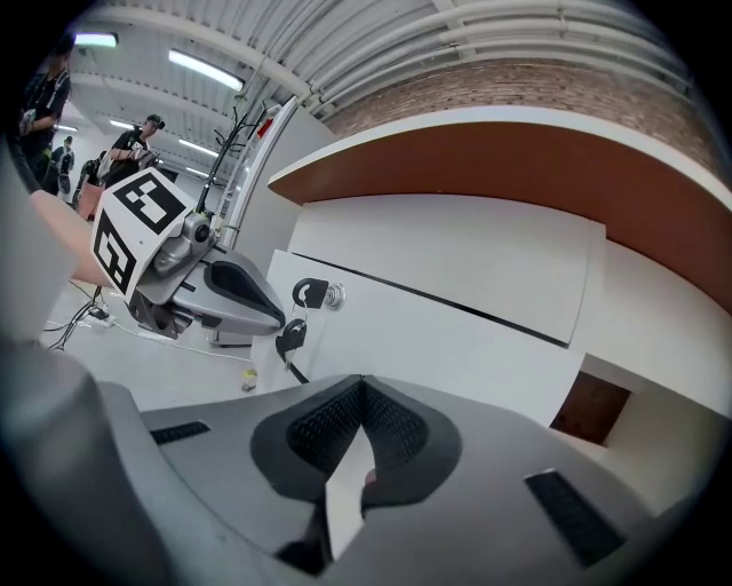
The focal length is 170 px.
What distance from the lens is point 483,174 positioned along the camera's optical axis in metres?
0.080

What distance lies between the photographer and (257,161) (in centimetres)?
69.5

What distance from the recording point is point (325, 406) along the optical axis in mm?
71

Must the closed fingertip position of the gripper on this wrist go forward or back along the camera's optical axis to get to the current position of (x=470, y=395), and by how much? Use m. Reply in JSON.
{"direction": "back", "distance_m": 0.018}

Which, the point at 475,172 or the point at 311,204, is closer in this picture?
the point at 475,172

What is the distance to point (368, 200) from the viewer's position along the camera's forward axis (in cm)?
16.3

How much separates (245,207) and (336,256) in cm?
89.0

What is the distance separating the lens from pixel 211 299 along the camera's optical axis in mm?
124

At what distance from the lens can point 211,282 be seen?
0.434ft

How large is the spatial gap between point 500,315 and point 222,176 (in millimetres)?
7981

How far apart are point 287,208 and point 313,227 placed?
0.879 metres

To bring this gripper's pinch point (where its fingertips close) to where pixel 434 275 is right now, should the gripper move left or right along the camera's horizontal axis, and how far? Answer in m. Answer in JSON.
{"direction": "right", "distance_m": 0.057}

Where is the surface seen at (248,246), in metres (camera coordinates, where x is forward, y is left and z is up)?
(0.818, 0.614, 0.238)

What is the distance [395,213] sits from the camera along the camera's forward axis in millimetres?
143

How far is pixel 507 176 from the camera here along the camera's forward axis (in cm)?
7.2

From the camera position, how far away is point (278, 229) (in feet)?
2.992

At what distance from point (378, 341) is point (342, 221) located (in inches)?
5.22

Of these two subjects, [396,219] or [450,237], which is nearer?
[450,237]

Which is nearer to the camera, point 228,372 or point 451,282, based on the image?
point 451,282

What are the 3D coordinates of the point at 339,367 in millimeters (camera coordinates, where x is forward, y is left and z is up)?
(153, 22, -72)

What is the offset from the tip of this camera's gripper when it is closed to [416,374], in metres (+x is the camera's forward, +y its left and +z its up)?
(0.003, -0.044, -0.005)

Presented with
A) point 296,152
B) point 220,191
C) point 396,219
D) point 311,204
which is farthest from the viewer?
point 220,191

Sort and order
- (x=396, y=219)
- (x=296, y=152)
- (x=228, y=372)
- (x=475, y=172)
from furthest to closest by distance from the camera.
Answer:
(x=296, y=152) → (x=228, y=372) → (x=396, y=219) → (x=475, y=172)

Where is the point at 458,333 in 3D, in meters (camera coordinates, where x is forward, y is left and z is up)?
(0.100, -0.060, -0.027)

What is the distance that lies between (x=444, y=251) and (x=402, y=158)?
0.070m

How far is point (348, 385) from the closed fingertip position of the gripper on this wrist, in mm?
12

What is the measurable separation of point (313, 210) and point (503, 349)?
25.5 centimetres
